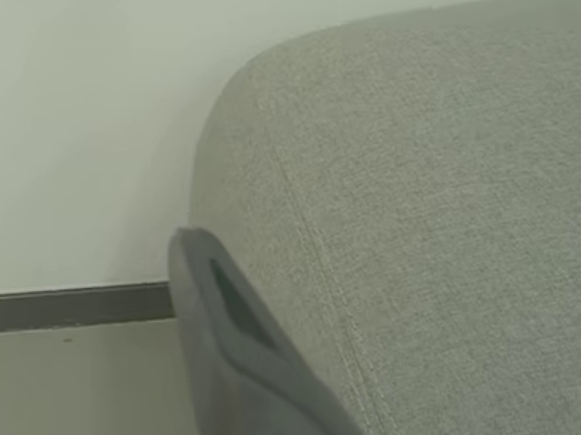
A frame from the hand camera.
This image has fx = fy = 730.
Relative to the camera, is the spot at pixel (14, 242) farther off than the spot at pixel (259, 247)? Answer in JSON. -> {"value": true}
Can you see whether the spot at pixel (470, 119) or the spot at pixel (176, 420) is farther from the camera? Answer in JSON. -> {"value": "spot at pixel (176, 420)"}
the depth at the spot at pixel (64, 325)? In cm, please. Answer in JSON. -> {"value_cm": 73.6}
